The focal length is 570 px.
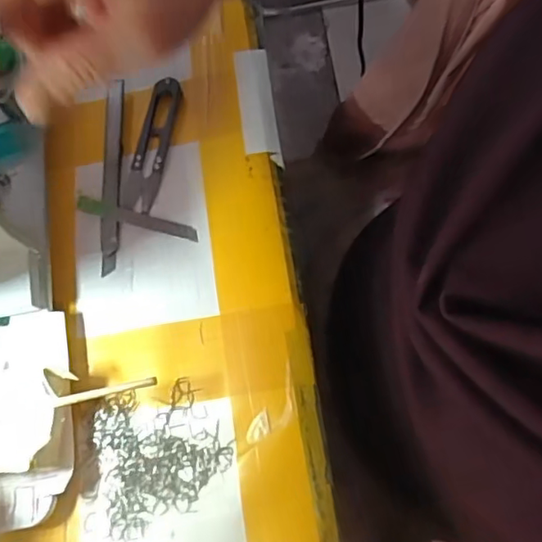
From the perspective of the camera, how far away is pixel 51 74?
0.21m

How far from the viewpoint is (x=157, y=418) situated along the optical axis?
32.5 centimetres

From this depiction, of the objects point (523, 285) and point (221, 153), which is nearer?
point (523, 285)

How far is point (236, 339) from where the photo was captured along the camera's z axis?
1.104ft

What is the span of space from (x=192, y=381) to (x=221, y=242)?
88 mm

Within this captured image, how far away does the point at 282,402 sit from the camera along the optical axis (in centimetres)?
32.1

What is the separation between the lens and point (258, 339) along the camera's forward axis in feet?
1.10

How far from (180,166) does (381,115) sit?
0.20 m

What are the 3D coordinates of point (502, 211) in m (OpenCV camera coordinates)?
(0.100, -0.026, 0.245)

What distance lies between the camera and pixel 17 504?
30.0 cm

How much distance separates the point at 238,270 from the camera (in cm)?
35.1

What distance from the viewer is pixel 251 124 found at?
0.38m

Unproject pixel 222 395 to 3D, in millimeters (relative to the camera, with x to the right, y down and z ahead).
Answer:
(-28, 72, 326)

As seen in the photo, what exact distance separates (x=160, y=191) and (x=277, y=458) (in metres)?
0.18

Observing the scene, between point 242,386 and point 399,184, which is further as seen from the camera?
point 399,184

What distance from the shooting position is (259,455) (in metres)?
0.31

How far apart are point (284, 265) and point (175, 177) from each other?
0.315 ft

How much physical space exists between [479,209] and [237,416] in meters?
0.17

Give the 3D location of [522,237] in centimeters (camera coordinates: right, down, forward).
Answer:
(10.8, -1.5, 24.4)

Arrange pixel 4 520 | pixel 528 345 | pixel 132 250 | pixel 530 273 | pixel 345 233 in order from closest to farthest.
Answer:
pixel 528 345
pixel 530 273
pixel 4 520
pixel 132 250
pixel 345 233

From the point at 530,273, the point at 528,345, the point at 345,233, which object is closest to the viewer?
the point at 528,345

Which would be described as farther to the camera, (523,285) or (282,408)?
(282,408)

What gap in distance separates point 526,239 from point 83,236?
262 mm
